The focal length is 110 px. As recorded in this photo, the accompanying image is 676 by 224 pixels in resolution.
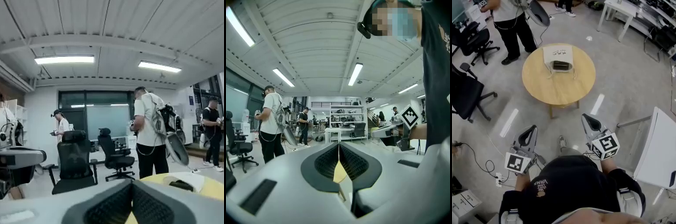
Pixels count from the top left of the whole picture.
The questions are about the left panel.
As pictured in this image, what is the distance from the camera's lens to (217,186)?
14.46 inches

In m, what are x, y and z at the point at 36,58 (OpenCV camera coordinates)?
(-1.539, -1.087, 1.993)

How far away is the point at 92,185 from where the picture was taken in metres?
1.24

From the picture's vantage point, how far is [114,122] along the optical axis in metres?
4.15

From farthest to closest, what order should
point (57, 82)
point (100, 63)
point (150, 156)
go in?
point (57, 82)
point (100, 63)
point (150, 156)

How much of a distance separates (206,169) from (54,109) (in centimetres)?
476.9

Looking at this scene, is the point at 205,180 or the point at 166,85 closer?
the point at 205,180

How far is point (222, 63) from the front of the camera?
90.67 inches

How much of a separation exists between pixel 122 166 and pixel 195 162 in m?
2.11

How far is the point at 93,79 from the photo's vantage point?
3976 millimetres

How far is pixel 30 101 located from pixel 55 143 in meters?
1.75

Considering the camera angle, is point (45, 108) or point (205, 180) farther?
point (45, 108)

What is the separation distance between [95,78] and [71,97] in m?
1.11

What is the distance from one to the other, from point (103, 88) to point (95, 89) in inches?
12.02

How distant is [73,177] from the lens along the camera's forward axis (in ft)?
4.85

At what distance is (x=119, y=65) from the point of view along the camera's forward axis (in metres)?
3.20

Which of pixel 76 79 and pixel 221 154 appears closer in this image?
pixel 221 154

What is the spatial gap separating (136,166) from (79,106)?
9.359 ft

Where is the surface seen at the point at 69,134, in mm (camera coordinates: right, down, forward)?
(-665, 339, 1676)

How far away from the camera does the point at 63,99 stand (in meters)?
4.08

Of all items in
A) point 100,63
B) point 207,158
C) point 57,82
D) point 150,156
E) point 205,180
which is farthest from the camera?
point 57,82

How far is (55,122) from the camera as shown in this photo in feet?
11.91

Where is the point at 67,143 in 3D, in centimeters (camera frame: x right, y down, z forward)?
(-70.9, 47.6, 166.4)
